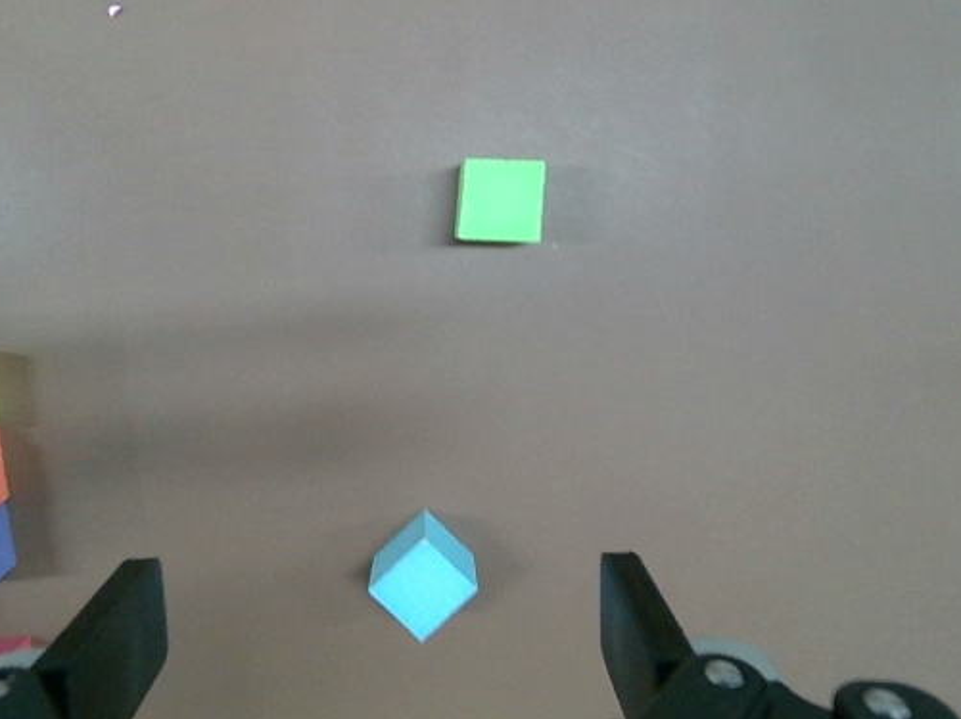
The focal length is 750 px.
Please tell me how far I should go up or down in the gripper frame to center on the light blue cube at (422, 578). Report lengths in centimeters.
Down by 20.2 centimeters.
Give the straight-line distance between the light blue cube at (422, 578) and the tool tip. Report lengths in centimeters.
43.1 centimeters.
